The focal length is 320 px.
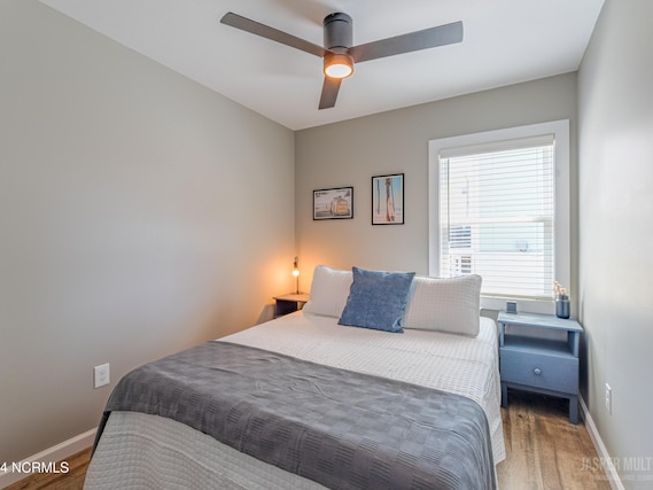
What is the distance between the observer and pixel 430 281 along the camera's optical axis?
237 centimetres

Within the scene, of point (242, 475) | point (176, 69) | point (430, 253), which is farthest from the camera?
point (430, 253)

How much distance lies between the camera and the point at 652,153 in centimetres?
116

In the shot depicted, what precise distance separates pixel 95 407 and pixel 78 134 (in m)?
1.70

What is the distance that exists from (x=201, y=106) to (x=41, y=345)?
6.65ft

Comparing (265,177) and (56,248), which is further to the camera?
(265,177)

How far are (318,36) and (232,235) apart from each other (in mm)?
1792

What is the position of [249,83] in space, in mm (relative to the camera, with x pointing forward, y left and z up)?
(2695, 642, 1362)

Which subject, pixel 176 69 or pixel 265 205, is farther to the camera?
pixel 265 205

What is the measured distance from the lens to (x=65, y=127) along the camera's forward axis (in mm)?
1907

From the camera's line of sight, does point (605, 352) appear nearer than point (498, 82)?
Yes

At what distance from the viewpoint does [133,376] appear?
147 centimetres

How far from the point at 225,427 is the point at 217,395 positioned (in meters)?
0.15

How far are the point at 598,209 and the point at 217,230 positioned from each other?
9.12 ft

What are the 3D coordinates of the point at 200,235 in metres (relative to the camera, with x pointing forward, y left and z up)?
(2.71, 1.06, 0.08)

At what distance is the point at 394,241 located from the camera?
3213mm

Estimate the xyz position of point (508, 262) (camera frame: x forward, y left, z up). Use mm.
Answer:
(2702, -1568, -146)

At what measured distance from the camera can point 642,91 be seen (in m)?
1.26

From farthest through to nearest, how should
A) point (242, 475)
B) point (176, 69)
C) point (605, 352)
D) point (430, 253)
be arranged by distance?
point (430, 253)
point (176, 69)
point (605, 352)
point (242, 475)

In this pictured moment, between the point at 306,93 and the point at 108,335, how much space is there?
2.43 meters

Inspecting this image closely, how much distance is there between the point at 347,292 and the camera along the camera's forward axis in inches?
102

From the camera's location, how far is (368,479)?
0.89 m

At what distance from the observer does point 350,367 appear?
1600 mm
